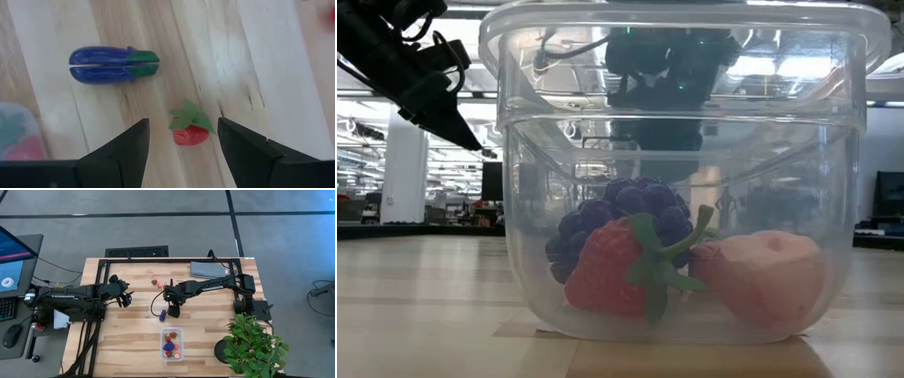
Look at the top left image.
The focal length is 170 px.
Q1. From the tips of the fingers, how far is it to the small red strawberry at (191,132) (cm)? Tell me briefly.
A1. It's 2.0 cm.

